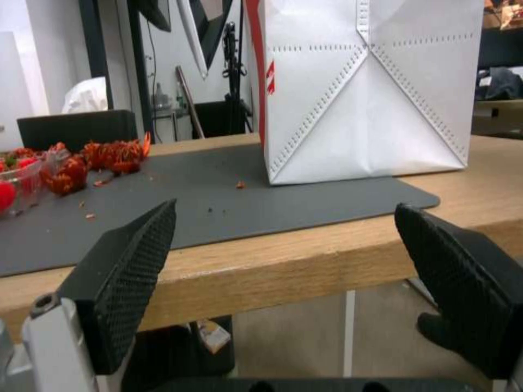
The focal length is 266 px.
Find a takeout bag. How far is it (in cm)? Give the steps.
Location: (365, 81)
Endpoints: (264, 92), (474, 92)
Span in pixels = 474 - 264 = 210 px
Real span ≈ 19.8 cm
Depth = focal length × real span / span in pixels = 266 × 19.8 / 210 = 25.1 cm
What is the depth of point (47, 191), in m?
0.317
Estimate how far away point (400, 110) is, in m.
0.255
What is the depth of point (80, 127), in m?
0.635
